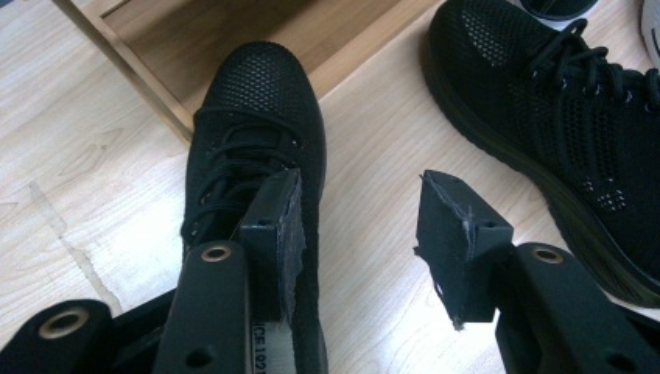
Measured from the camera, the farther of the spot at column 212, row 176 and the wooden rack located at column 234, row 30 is the wooden rack located at column 234, row 30.
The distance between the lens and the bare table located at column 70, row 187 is 275 millimetres.
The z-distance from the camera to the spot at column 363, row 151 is 280 millimetres.
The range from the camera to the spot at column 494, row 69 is 237 millimetres.
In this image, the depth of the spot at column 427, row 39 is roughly 283 millimetres.
